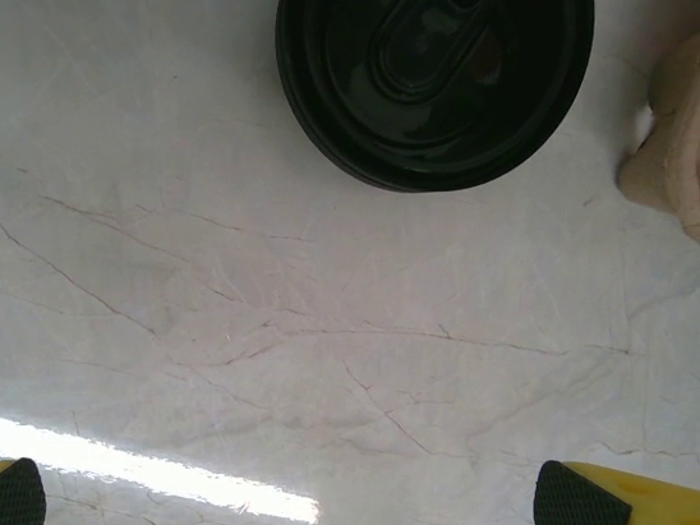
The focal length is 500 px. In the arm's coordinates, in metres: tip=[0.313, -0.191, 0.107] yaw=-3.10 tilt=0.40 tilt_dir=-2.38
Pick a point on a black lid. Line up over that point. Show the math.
Black lid: pixel (424, 90)
Where the gripper would land: (209, 353)
Error right in the picture ≈ 0.067 m
Error up in the picture ≈ 0.087 m
Picture right, in the arm's axes = (cos(yaw), sin(yaw)) = (cos(-3.10), sin(-3.10)) = (-0.999, -0.042)
Picture up, in the arm's axes = (-sin(yaw), cos(yaw)) = (0.042, -0.999)
Move = error right × picture right + error up × picture up = 0.067 × (-0.999, -0.042) + 0.087 × (0.042, -0.999) = (-0.063, -0.090) m
Goal = tip + move = (0.313, -0.191) + (-0.063, -0.090) = (0.250, -0.281) m
Distance to move = √((-0.063)² + (-0.090)²) = 0.110 m
Lined up to begin with (within 0.02 m)? 0.110 ≥ 0.02, so no
